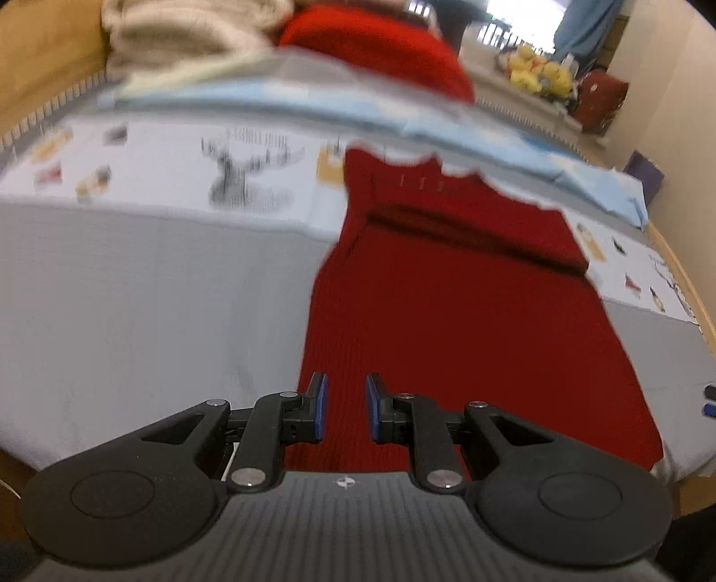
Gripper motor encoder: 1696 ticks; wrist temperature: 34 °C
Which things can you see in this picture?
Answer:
A bed with grey and patterned bedding, a red garment, a red cushion, folded blankets, a yellow plush toy and a black gripper.
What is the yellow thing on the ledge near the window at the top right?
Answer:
A yellow plush toy
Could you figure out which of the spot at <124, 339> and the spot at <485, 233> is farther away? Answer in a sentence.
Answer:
Of the spot at <124, 339> and the spot at <485, 233>, the camera is farther from the spot at <485, 233>.
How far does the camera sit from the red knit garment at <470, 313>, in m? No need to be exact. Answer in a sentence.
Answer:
In this image, the depth of the red knit garment at <470, 313> is roughly 0.37 m.
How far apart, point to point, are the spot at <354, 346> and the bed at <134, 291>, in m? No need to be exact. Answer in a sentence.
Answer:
Going straight from the spot at <354, 346> to the bed at <134, 291> covers 0.24 m.
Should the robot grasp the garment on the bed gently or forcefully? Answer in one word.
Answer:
Gently
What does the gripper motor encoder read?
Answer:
1696 ticks
